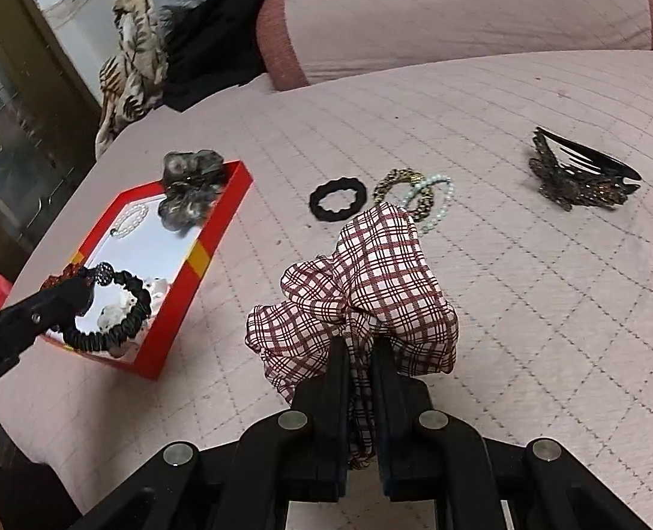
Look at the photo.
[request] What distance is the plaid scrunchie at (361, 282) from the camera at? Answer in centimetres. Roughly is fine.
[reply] About 12 cm.
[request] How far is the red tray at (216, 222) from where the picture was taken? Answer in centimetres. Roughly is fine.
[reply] About 37 cm.
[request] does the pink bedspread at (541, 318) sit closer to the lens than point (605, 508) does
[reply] No.
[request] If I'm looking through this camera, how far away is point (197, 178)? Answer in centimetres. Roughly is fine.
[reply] About 40 cm.
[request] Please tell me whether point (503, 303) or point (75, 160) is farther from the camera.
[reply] Point (75, 160).
